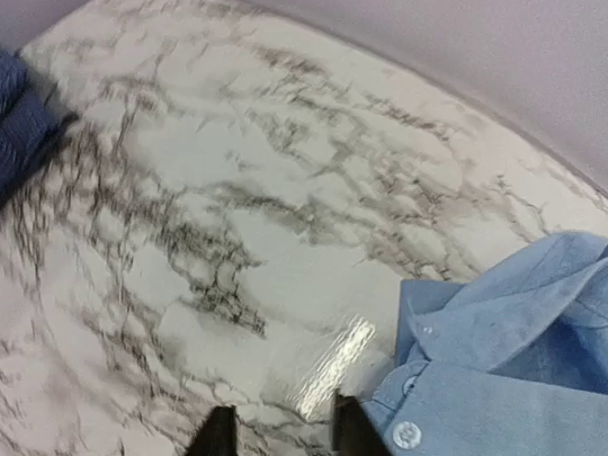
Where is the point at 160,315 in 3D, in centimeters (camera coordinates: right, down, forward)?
(-10.7, 6.6, 27.1)

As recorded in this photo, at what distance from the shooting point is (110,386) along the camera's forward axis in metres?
0.243

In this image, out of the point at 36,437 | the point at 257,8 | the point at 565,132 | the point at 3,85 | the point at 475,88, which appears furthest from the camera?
the point at 257,8

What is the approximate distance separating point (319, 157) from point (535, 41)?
0.251 metres

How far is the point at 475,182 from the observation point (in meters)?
0.342

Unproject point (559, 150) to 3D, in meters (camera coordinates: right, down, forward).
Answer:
(0.293, -0.087, 0.373)

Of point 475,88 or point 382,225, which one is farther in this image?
point 475,88

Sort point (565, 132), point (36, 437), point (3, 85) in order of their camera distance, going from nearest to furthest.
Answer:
point (36, 437)
point (3, 85)
point (565, 132)

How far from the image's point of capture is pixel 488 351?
0.543 ft

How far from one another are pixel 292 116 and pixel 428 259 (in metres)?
0.186

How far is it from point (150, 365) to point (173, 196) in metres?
0.144

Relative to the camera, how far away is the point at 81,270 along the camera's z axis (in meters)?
0.284

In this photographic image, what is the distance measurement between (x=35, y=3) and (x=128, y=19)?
0.690 ft

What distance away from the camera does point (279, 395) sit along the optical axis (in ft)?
0.821

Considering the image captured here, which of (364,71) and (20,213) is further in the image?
(364,71)

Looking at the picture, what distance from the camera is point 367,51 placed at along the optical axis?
1.394 feet

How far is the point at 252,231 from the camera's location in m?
0.308

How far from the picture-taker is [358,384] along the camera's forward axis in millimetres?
256

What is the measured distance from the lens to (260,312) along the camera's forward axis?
277 mm

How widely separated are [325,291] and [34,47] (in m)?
0.540

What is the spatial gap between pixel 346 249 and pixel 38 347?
0.864 ft

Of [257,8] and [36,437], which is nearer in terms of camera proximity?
[36,437]

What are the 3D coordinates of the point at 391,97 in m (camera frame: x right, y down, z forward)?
(0.093, -0.137, 0.388)
